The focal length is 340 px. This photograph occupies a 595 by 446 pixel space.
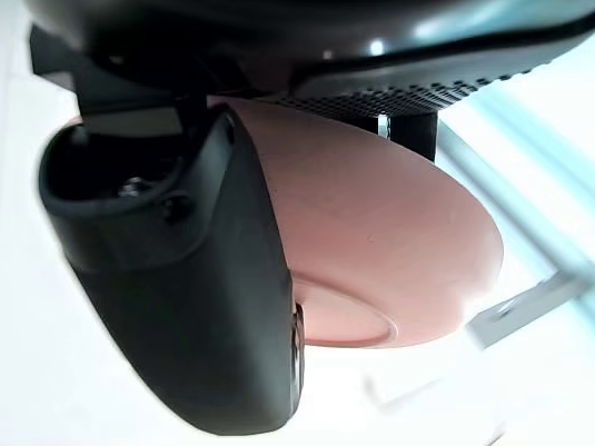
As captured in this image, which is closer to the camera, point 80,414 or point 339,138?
point 339,138

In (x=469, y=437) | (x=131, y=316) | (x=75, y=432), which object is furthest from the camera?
(x=469, y=437)

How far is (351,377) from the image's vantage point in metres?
0.633

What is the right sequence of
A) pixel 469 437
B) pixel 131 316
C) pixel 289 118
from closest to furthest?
pixel 131 316
pixel 289 118
pixel 469 437

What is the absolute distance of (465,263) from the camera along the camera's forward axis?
0.283ft

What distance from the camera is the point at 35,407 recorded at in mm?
476

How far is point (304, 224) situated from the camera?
0.259ft

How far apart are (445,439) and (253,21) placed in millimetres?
756

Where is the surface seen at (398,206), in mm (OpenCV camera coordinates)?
(24, -4, 79)

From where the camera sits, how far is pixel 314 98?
0.218 ft

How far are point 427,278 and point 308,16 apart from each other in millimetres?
68

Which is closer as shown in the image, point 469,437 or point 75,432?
point 75,432

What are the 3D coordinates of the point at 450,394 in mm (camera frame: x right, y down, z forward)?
(309, 345, 670)

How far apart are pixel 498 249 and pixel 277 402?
0.221 ft

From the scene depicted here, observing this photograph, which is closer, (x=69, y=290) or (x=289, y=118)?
(x=289, y=118)

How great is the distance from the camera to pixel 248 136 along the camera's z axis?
0.063 metres

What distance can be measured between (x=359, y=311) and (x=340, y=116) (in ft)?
0.173

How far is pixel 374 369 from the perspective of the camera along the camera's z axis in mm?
633

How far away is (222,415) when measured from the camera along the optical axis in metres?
0.072

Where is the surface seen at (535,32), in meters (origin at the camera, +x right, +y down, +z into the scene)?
(0.030, -0.024, 0.039)

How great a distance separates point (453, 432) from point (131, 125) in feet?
2.515

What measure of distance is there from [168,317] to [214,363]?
1.4cm

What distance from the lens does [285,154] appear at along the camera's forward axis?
0.075 m
